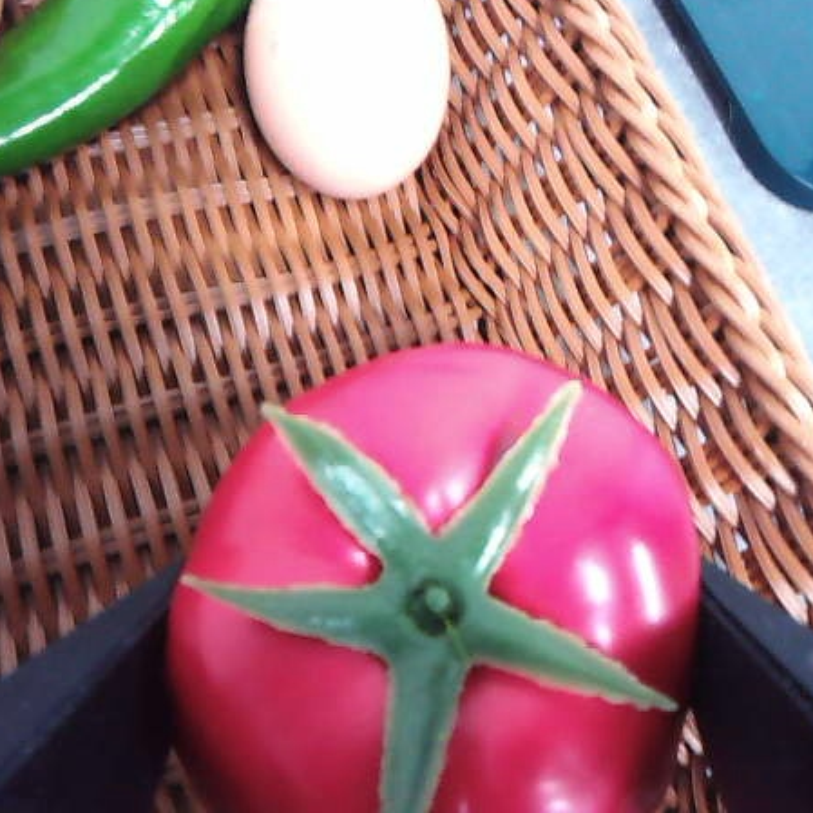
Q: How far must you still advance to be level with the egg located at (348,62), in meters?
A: 0.071 m more.
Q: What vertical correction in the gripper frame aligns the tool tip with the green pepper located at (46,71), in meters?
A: It's 0.071 m up.
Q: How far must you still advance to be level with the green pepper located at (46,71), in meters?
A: 0.073 m more.
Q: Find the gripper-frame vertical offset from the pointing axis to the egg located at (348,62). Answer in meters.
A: Shift 0.073 m up.
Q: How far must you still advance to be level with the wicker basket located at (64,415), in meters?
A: 0.052 m more.
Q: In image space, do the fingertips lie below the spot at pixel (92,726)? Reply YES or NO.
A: NO.
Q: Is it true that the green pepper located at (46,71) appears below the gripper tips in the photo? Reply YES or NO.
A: NO.
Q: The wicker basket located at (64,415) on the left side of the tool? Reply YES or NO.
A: YES
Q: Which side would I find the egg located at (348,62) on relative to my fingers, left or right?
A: Confirmed: left.
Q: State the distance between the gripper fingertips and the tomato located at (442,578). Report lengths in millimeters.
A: Estimated at 40 mm.
